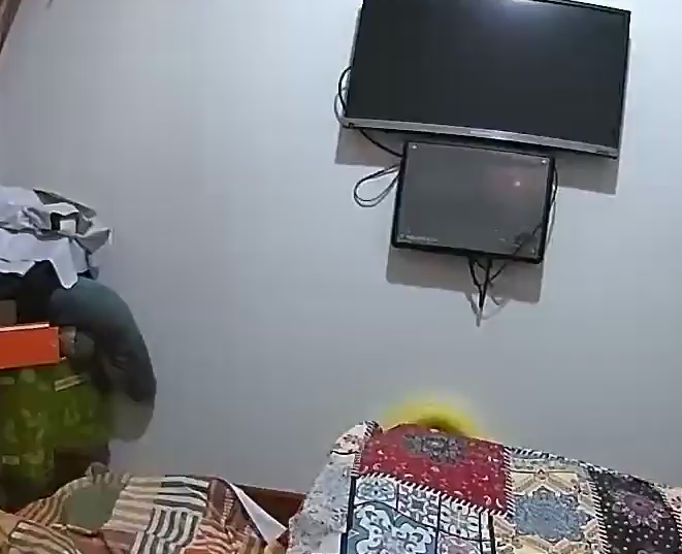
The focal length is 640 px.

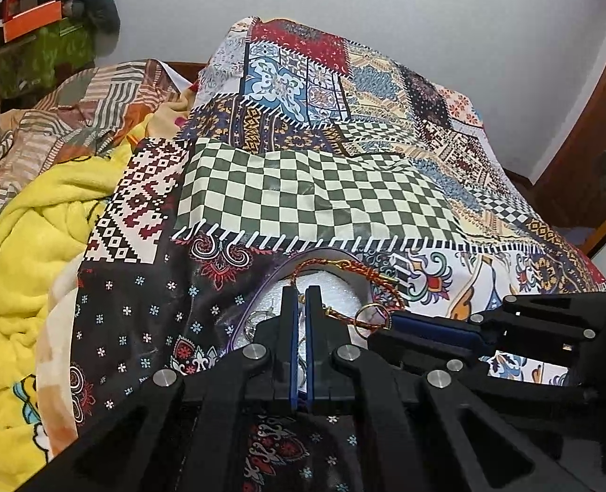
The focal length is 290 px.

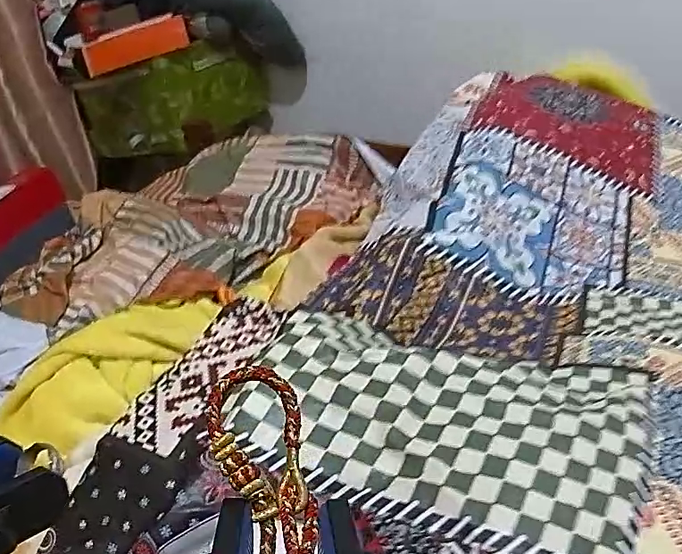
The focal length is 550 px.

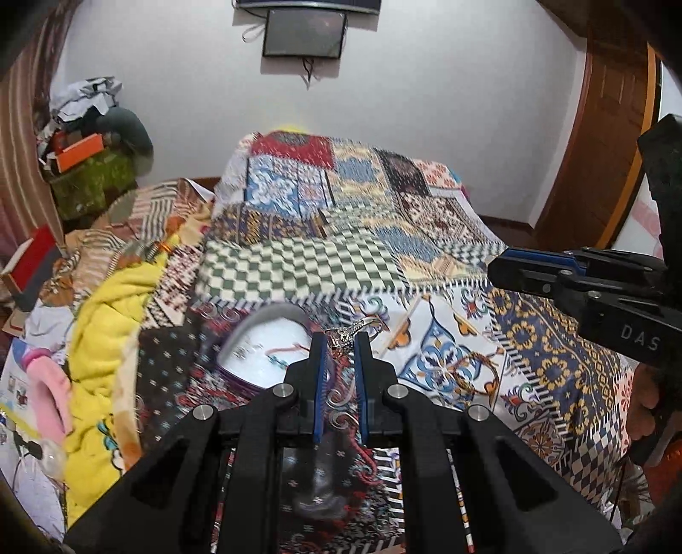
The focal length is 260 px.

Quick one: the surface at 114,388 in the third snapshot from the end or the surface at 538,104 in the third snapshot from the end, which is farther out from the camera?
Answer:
The surface at 538,104 in the third snapshot from the end
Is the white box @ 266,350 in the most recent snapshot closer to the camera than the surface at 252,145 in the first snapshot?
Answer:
Yes
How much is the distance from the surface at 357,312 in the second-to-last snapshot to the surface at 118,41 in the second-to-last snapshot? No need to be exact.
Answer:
About 1.2 metres
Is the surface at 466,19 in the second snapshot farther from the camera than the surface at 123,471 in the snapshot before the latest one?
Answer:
Yes
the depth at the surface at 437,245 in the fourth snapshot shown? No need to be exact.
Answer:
About 0.5 metres
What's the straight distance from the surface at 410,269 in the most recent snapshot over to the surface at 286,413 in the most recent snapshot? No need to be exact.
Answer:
About 0.3 metres
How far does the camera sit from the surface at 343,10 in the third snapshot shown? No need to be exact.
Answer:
About 1.5 metres
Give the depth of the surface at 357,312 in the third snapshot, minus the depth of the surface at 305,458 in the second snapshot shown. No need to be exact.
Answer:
0.4 metres
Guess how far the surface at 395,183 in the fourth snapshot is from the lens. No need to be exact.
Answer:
About 0.7 metres
